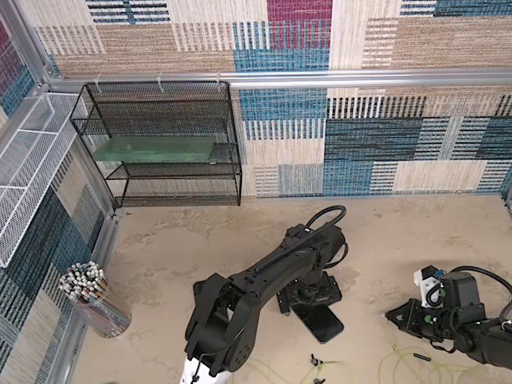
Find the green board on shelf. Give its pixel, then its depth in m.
(124, 148), 0.996 m
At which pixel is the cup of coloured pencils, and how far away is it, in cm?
(108, 315), 91.2 cm
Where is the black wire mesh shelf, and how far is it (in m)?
(165, 142), 1.102 m
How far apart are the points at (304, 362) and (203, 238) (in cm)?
44.7
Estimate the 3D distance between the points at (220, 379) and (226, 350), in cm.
5.8
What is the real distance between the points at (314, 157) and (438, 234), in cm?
40.3
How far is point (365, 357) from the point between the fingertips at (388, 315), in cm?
10.7
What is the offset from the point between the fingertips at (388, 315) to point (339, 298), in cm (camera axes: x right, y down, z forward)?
-10.9, -3.7, 0.7
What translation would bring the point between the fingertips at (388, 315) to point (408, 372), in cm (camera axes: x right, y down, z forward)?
3.9, 11.9, -2.5
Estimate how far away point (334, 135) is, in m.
1.115
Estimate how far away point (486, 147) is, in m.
1.151
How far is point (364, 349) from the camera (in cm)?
92.6
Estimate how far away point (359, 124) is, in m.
1.094
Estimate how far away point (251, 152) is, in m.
1.150
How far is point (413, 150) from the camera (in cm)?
116.3
